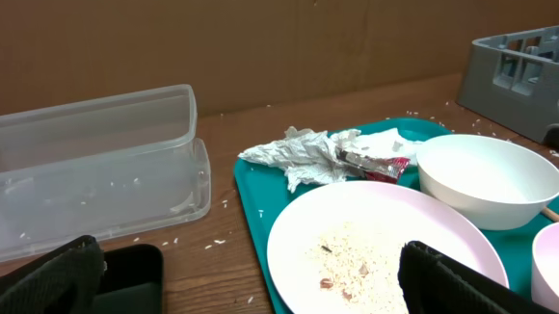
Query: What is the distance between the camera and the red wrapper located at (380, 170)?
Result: Estimated at 0.344 metres.
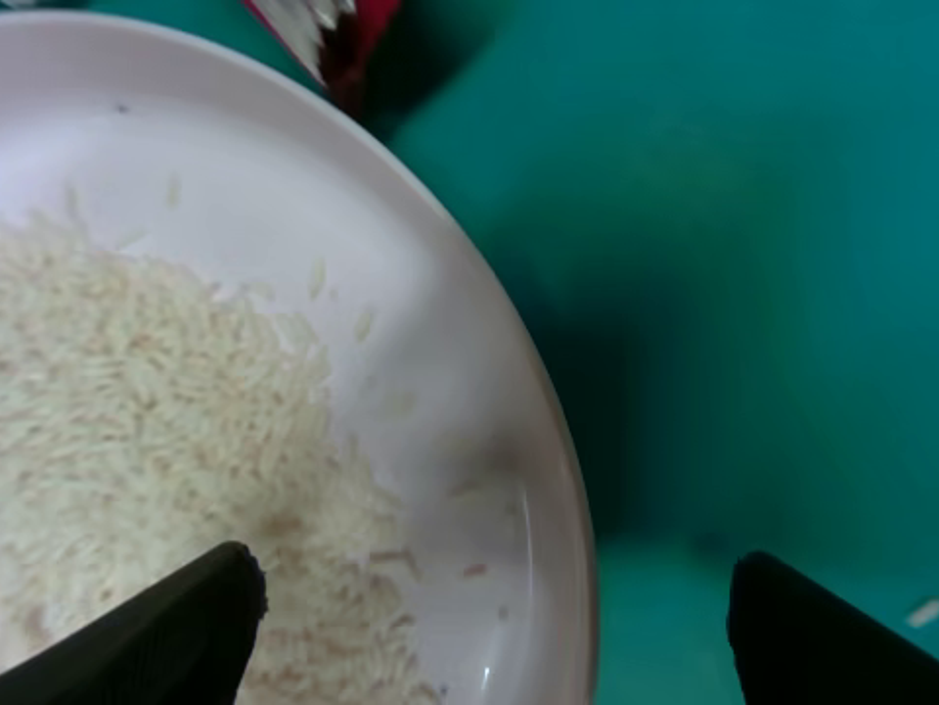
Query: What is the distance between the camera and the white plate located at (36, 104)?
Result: Estimated at 0.111 metres.
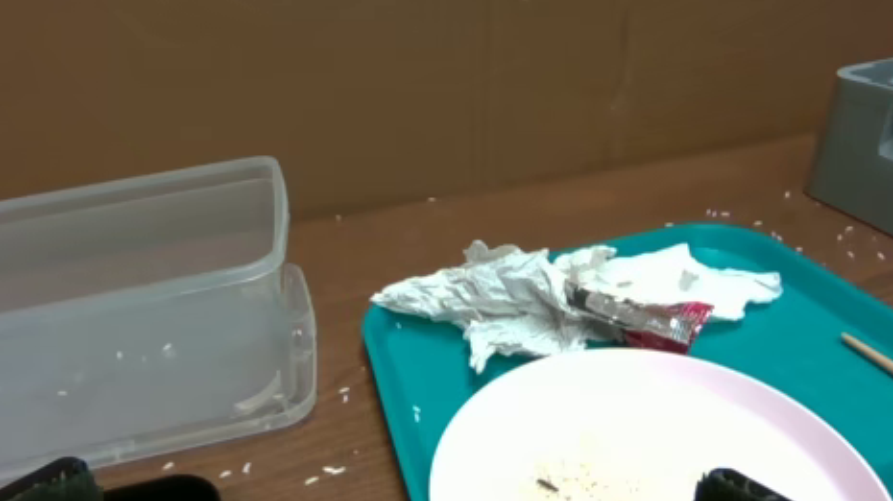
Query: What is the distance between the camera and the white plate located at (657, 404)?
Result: Estimated at 0.321 metres.
